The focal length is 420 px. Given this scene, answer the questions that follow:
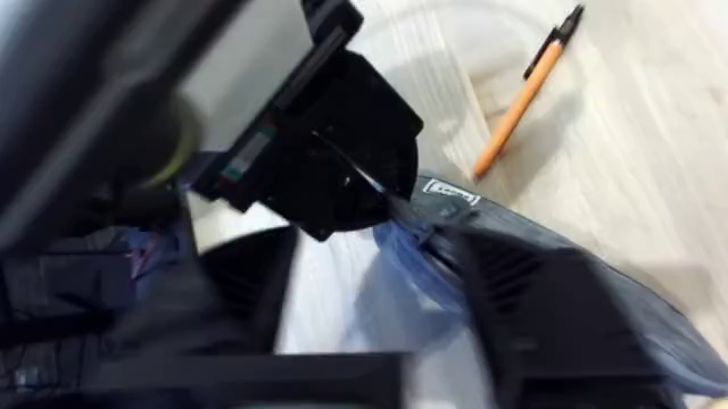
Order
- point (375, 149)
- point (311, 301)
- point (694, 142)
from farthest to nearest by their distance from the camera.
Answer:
point (311, 301) → point (694, 142) → point (375, 149)

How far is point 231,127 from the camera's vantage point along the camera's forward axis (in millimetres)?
150

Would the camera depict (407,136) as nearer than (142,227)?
Yes

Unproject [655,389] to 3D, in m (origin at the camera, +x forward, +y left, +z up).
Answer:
(0.097, -0.067, -0.045)

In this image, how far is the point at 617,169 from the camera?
29.6cm

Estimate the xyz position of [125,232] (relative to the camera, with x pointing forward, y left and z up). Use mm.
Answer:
(412, 241, -33)

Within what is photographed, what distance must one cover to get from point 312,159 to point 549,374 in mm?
138

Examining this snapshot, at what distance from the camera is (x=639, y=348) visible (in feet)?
0.344

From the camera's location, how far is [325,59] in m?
0.173

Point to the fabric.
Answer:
(428, 270)

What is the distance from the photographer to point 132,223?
0.382m

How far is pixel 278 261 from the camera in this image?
0.156 metres

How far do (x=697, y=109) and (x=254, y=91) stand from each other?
30.2 cm

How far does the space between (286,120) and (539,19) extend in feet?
0.818

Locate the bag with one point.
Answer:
(456, 210)

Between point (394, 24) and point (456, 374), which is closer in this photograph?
point (456, 374)

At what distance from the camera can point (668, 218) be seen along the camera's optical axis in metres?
0.283

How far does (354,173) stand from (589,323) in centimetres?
13.5

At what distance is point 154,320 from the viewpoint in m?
0.117
